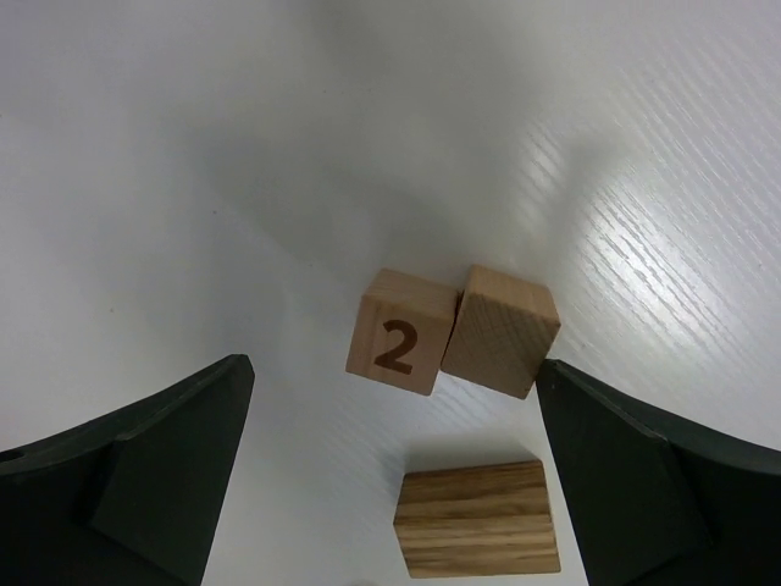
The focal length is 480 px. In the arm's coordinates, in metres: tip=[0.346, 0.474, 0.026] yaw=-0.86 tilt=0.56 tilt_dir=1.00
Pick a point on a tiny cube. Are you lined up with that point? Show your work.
Tiny cube: pixel (408, 311)
Where the gripper would land: (395, 355)
Offset right in the image: about 0.004 m
Offset up in the image: about 0.016 m
Image right, in the arm's axes = (cos(yaw), sin(yaw)) = (cos(-0.86), sin(-0.86)) = (0.652, -0.758)
Image up, in the arm's axes = (-sin(yaw), cos(yaw)) = (0.758, 0.652)
Move = offset right * image right + offset up * image up = 0.004 * (0.652, -0.758) + 0.016 * (0.758, 0.652) = (0.015, 0.007) m
New position = tip + move = (0.346, 0.474) + (0.015, 0.007) = (0.361, 0.481) m
Distance to move = sqrt(0.015^2 + 0.007^2) = 0.017 m
Lined up (within 0.02 m)? 0.017 < 0.02, so yes
